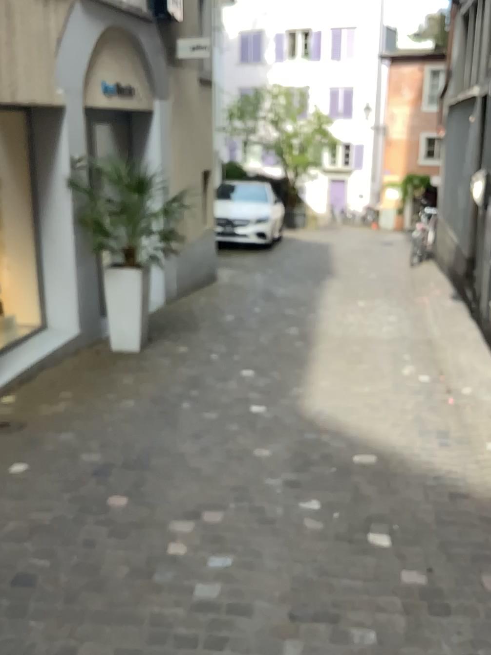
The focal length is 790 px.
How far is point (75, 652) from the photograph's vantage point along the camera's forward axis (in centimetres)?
248

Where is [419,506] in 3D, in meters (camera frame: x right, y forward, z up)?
(0.81, 3.61, -0.83)

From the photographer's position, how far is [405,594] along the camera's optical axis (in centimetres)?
286

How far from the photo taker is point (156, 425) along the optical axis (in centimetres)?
457

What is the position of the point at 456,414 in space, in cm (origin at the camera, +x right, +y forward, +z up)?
(132, 487, -54)

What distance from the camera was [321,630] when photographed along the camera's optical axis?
8.62 feet

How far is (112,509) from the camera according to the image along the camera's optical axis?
11.4 feet

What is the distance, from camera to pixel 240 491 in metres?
3.73

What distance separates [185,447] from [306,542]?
119cm

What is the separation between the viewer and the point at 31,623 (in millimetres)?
2627

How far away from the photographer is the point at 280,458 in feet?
13.6

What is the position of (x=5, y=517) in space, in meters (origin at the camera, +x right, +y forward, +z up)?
(-1.02, 3.39, -0.81)

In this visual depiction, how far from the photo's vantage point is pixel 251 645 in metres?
2.54
